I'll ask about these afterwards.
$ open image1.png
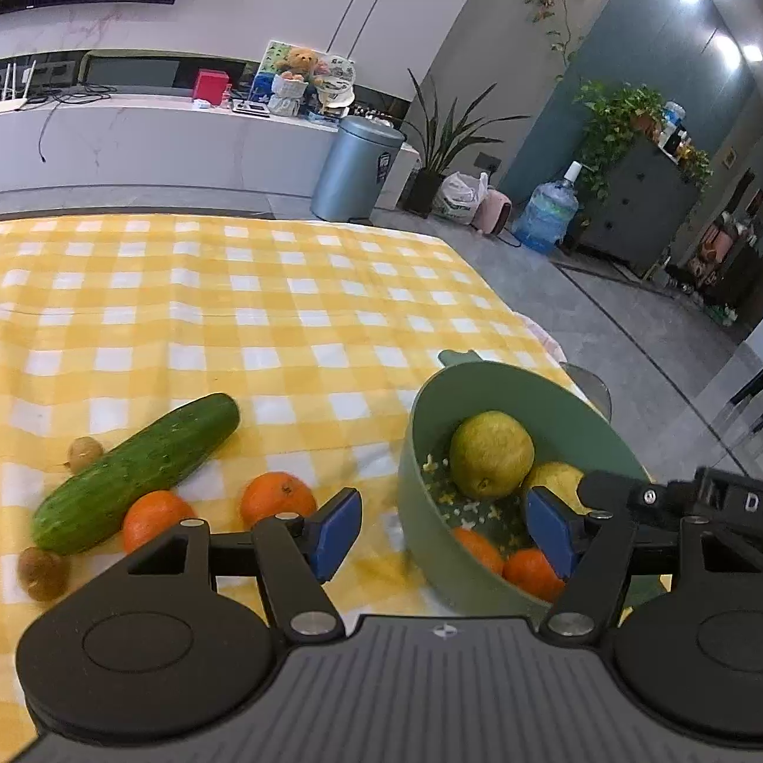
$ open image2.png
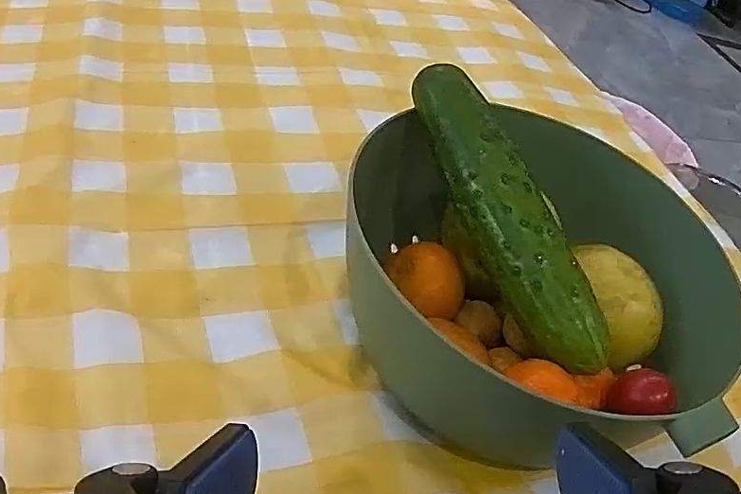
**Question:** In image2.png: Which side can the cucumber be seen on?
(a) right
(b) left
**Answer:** (a)

